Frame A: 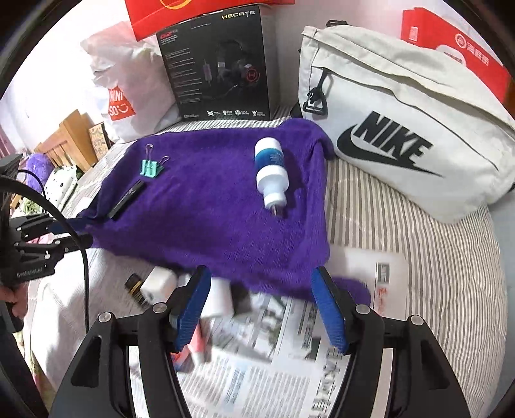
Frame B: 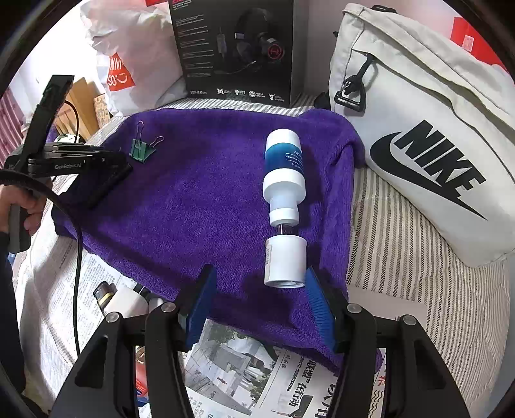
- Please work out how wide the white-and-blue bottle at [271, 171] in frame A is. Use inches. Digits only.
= 1.4
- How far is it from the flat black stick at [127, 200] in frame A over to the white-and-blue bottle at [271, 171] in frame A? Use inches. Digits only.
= 8.5
